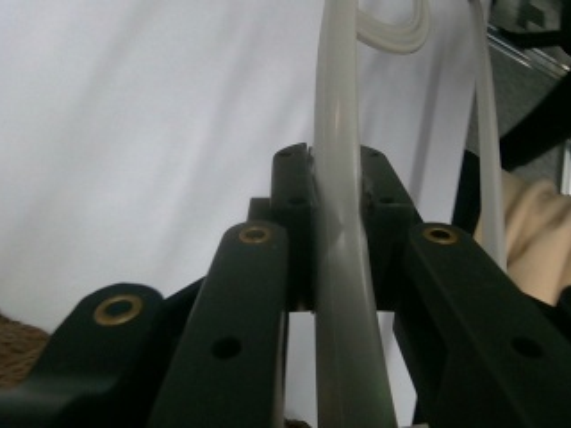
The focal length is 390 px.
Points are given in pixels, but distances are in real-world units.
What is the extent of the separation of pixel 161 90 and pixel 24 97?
0.261 feet

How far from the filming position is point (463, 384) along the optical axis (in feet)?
0.185

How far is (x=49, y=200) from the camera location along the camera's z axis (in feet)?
0.753

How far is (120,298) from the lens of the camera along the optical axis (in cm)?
6.7

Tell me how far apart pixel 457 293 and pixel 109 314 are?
5.8 cm

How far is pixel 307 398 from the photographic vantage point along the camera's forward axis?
0.240m

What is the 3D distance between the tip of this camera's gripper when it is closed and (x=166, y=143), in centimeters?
17.8

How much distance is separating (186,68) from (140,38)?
36 millimetres

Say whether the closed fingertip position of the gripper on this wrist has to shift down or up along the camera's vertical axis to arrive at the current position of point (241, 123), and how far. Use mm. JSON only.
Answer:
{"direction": "up", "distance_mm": 59}

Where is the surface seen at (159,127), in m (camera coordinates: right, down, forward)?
(-0.082, -0.057, 0.258)

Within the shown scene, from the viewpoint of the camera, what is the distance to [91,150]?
0.797 feet

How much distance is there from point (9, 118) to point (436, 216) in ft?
0.965

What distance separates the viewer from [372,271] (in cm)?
9.1

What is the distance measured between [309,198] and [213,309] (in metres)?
0.038

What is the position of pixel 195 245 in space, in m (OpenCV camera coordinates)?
(-0.056, 0.020, 0.246)

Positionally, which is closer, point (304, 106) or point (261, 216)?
point (261, 216)

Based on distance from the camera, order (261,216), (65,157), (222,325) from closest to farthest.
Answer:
1. (222,325)
2. (261,216)
3. (65,157)

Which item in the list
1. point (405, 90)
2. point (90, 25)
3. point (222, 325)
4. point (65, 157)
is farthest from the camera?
point (405, 90)

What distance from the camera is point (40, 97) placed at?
0.243 m

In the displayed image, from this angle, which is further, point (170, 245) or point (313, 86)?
point (313, 86)

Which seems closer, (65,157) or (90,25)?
(65,157)

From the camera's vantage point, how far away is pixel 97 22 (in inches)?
10.39

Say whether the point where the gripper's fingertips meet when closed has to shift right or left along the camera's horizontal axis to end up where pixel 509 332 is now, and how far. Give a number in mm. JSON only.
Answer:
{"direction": "right", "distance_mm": 23}

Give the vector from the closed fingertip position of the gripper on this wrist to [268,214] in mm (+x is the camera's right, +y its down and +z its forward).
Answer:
(-14, 5, -12)

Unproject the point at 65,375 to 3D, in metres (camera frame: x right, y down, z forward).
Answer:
(-0.030, 0.022, 0.053)

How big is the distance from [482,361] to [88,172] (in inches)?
9.53

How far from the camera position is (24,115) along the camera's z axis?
0.237 m
